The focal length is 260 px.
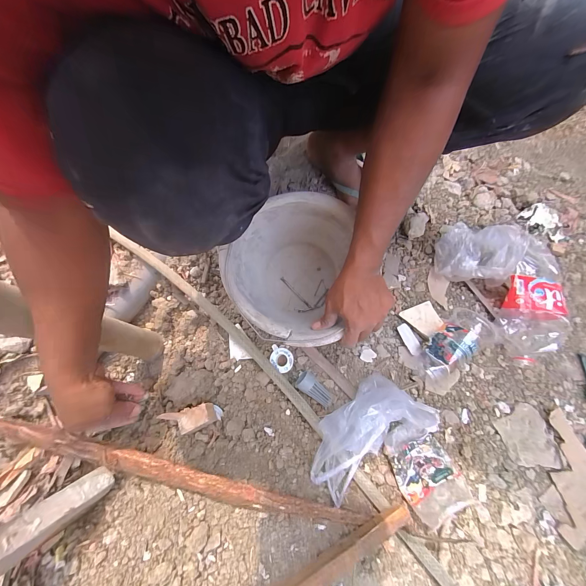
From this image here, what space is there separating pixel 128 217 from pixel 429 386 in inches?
22.76

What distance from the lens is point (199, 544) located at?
1.347 feet

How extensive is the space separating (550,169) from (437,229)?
397 millimetres

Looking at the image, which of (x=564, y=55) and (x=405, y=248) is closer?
(x=564, y=55)

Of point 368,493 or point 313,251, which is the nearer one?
point 368,493

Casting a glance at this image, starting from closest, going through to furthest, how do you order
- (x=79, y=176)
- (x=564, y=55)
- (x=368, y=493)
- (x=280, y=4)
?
1. (x=79, y=176)
2. (x=280, y=4)
3. (x=564, y=55)
4. (x=368, y=493)

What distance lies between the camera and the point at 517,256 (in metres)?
0.528

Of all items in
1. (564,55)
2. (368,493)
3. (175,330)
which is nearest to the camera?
(564,55)

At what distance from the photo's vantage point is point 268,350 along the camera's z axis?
58.9cm

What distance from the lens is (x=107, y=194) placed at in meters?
0.168

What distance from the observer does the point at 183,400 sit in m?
0.531

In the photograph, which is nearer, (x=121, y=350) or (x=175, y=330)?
(x=121, y=350)

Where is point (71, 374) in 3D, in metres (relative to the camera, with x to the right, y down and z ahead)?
(-0.287, 0.105, 0.341)

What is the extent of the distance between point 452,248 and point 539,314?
0.210 m

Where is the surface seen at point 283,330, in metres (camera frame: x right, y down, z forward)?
(-0.015, 0.062, 0.424)

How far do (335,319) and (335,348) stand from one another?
166 mm

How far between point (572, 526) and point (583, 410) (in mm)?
198

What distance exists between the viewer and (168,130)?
15.4cm

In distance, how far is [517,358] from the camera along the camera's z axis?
0.496 m

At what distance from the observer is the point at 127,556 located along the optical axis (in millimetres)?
380

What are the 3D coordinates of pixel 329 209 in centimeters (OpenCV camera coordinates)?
(6.3, -14.3, 44.4)

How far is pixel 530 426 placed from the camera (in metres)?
0.497

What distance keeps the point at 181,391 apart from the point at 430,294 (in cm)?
58.5
